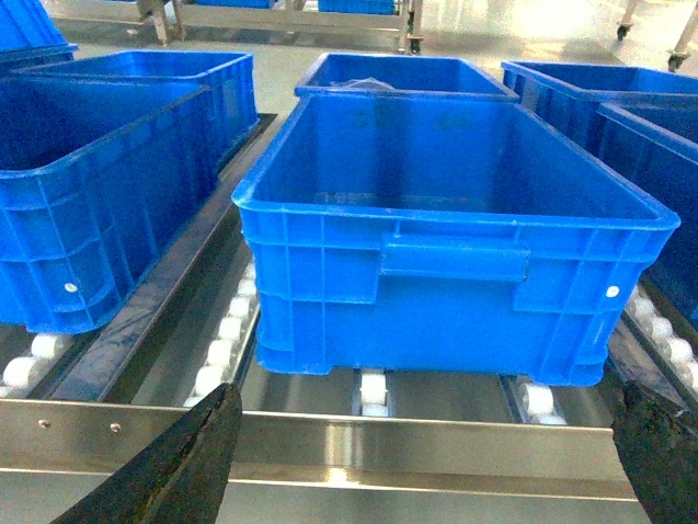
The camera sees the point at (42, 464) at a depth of 37.6 centimeters.
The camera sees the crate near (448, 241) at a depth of 30.3 centimeters.
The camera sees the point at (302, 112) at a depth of 58.9 centimeters.
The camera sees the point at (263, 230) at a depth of 32.1 centimeters.
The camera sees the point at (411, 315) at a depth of 36.3 centimeters.
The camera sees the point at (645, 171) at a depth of 57.7 centimeters.
